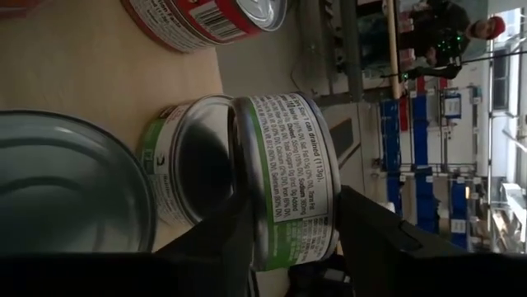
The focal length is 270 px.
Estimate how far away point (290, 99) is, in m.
0.115
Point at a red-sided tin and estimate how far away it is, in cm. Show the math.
Pixel: (191, 25)
Edge pixels: (139, 25), (279, 25)
Span in pixels = 279 - 139 = 140 px
True span ≈ 7.9 cm
Depth = focal length × true span / span in pixels = 270 × 7.9 / 140 = 15.2 cm
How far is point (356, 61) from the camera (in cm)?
235.3
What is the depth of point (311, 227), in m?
0.099
